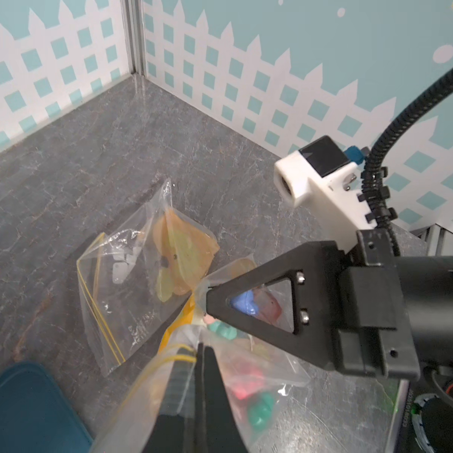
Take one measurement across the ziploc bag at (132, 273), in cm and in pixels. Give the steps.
True size ≈ 15.2 cm
Edges: (97, 237), (171, 313)
Apparent size = √((171 − 97)² + (313 − 237)²) = 106 px
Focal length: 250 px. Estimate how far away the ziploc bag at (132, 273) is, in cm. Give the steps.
Distance from the camera = focal length × true size ÷ apparent size = 250 × 15.2 ÷ 106 = 35.8 cm
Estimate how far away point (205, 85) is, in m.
0.59
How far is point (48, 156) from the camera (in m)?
0.47
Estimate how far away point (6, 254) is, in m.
0.37
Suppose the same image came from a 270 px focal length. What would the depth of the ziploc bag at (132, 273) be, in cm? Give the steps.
Distance from the camera = focal length × true size ÷ apparent size = 270 × 15.2 ÷ 106 = 38.7 cm
